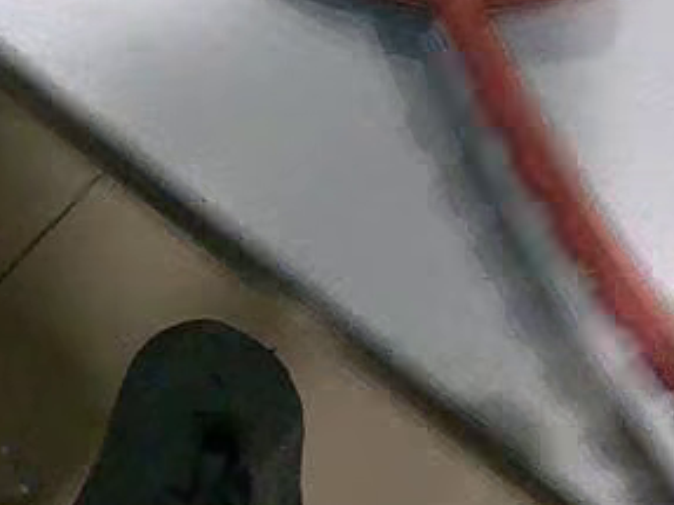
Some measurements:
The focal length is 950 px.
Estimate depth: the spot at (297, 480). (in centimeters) Close to 9.0 centimeters.
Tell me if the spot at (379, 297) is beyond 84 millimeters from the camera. Yes
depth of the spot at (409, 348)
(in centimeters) Approximately 12.6 centimeters.
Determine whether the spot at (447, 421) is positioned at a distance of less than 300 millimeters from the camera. Yes
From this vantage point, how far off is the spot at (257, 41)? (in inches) It's about 5.1 inches away.
